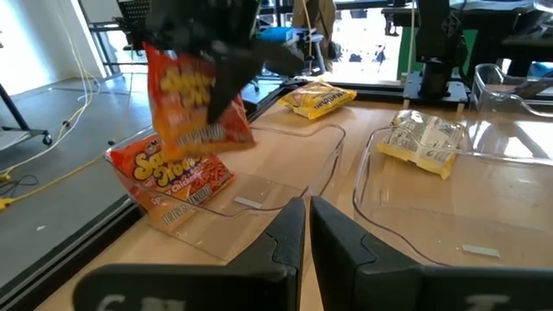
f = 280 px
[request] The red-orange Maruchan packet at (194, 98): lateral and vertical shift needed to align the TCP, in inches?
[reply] left by 3.9 inches and up by 0.6 inches
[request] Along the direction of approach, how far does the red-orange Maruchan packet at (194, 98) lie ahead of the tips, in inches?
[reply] 7.7 inches
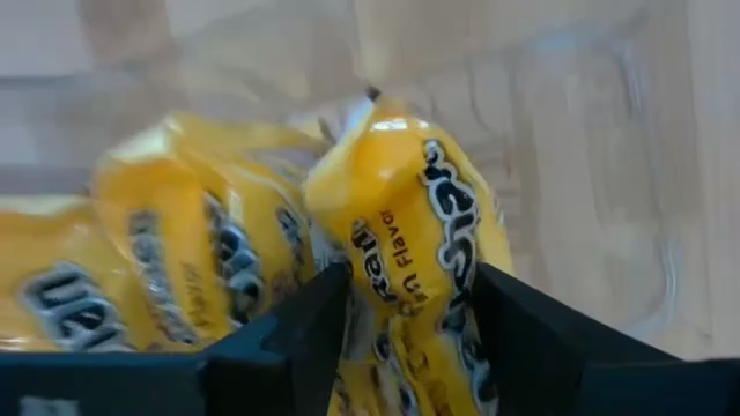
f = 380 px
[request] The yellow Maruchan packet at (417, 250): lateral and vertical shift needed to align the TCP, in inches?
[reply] right by 0.0 inches and up by 0.6 inches
